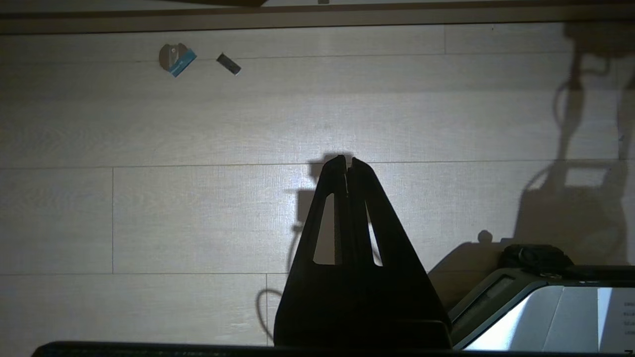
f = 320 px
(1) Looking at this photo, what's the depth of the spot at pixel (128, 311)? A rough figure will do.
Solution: Roughly 59 cm from the viewpoint.
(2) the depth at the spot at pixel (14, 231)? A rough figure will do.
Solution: The spot at pixel (14, 231) sits about 61 cm away.
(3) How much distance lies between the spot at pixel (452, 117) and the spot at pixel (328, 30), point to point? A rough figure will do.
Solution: ~27 cm
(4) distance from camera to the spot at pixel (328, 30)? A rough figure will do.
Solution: Its depth is about 59 cm.
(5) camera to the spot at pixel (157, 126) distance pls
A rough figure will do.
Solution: The spot at pixel (157, 126) sits about 60 cm away.
